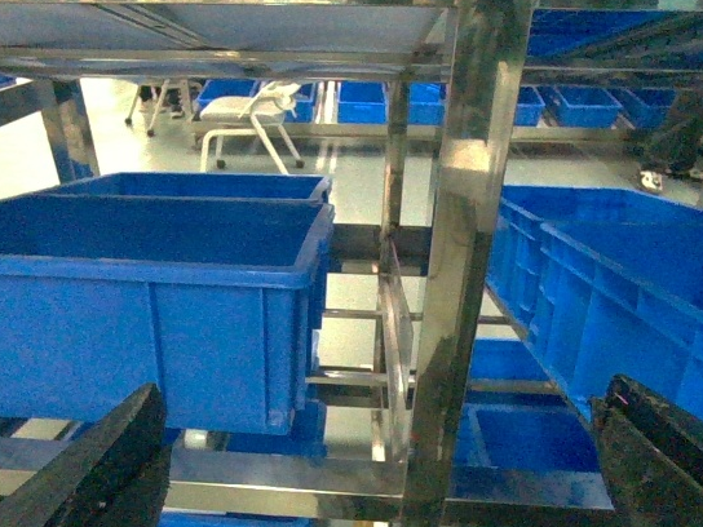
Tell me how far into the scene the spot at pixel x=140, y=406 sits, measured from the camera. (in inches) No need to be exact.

4

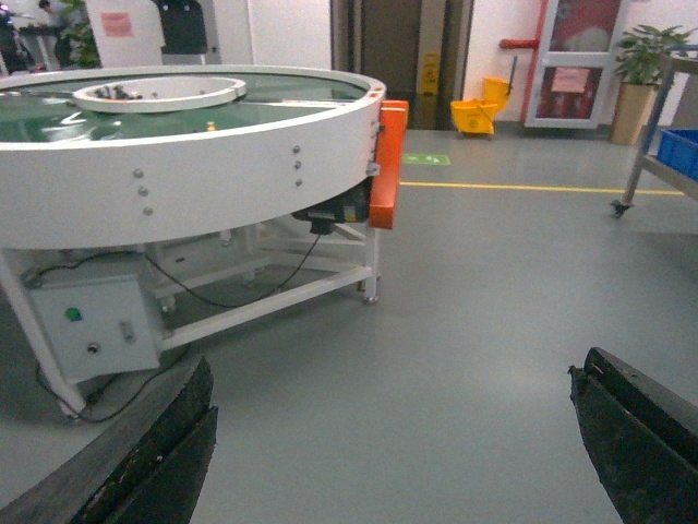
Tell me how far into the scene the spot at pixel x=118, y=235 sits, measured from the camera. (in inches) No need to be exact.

42

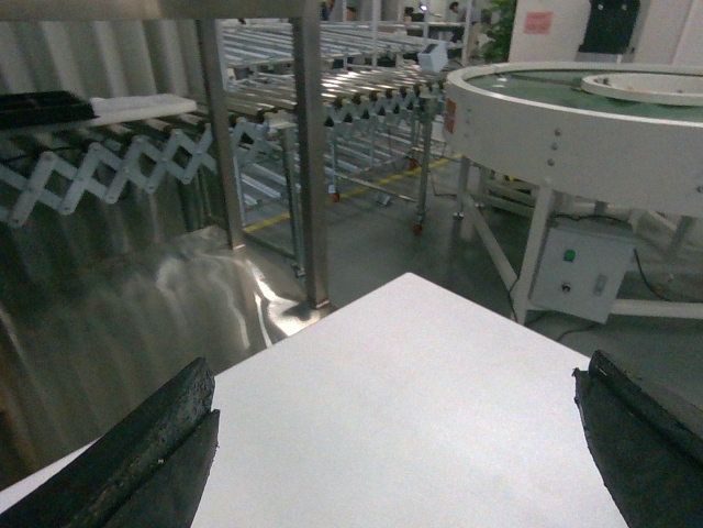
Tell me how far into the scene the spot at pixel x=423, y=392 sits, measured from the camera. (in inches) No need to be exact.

19

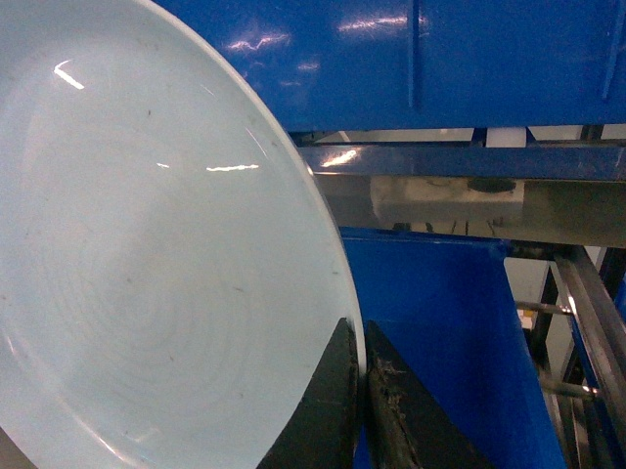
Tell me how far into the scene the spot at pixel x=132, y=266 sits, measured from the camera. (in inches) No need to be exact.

5

